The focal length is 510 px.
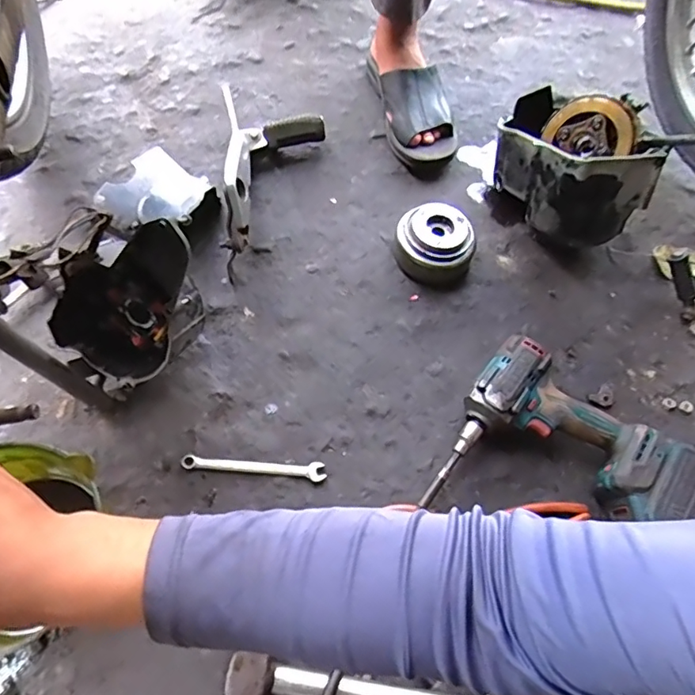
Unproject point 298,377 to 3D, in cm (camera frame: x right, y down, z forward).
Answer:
(-6.1, 3.7, 62.6)

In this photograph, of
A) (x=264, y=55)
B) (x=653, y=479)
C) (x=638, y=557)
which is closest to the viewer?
(x=638, y=557)

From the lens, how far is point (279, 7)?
960 mm

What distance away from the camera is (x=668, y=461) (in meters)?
0.540

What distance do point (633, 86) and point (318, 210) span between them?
601 millimetres

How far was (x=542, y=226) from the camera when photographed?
0.694m

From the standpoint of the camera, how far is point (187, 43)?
34.70 inches

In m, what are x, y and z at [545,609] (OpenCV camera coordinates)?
(0.092, 0.122, 0.236)

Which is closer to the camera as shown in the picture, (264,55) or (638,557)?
(638,557)

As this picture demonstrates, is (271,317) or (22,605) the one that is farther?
(271,317)

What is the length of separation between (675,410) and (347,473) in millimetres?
425

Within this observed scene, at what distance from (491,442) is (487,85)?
63.6 cm

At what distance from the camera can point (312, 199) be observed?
2.451ft

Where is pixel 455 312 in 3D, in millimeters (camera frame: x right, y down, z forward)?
(144, -47, 681)

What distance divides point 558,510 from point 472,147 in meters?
0.564

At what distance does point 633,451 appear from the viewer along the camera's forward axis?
54.7cm

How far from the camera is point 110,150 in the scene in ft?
2.506

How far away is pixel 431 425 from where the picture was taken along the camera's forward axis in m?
0.612

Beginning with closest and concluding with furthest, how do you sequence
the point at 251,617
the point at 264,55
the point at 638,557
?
the point at 638,557
the point at 251,617
the point at 264,55

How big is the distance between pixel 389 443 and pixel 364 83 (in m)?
0.619

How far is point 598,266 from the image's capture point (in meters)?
0.728

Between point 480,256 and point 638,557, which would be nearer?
point 638,557

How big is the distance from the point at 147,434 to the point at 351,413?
23.6cm
